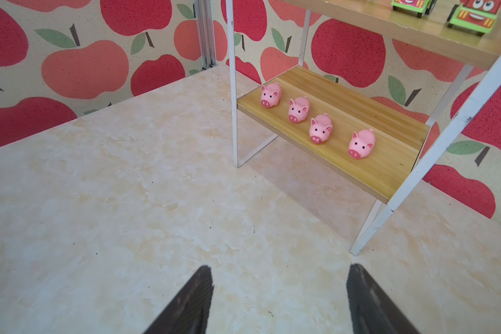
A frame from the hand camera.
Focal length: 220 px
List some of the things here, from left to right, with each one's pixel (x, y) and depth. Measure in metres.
- pink toy pig: [271, 96]; 0.373 m
- pink toy pig: [299, 107]; 0.353 m
- pink toy pig: [320, 129]; 0.323 m
- pink toy pig: [361, 144]; 0.311 m

